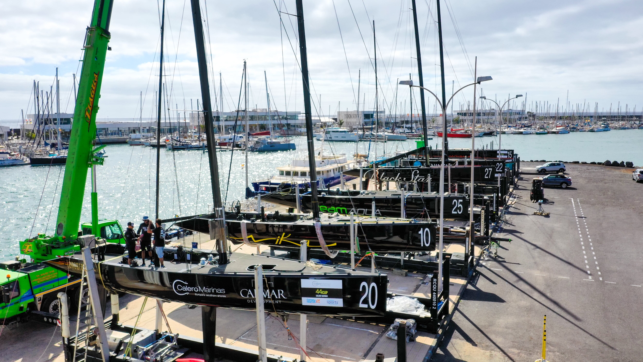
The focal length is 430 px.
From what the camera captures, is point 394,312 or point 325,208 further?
point 325,208

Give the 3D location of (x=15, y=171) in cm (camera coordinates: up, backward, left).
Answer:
(158, -6838, 4872)

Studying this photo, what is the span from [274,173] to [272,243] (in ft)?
155

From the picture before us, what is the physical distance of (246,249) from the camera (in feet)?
71.7

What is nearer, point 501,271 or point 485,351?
point 485,351

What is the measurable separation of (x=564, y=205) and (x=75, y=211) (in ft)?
100

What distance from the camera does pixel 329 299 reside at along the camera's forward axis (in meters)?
10.4

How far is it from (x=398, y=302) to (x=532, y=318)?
4.18 meters

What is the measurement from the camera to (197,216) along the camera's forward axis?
62.8 feet

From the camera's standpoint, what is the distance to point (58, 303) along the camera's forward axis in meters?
14.2

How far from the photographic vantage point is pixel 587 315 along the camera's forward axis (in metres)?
13.5

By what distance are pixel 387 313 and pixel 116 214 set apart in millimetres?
32790

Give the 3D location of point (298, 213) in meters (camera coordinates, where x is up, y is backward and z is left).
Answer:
(-1.40, -18.41, 1.00)

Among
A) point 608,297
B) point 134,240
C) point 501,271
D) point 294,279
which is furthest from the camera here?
point 501,271

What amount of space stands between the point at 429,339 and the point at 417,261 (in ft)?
19.2

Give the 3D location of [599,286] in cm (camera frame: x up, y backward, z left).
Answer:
(-389, -1593, -1031)

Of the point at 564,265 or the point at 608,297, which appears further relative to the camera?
the point at 564,265

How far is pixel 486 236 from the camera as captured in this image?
65.1ft

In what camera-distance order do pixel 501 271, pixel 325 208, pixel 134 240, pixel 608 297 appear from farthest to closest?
pixel 325 208
pixel 501 271
pixel 608 297
pixel 134 240

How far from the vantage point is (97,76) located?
14195mm

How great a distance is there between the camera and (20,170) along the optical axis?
226ft

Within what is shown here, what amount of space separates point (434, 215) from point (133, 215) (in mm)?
27811

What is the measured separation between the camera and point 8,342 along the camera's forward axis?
1280cm
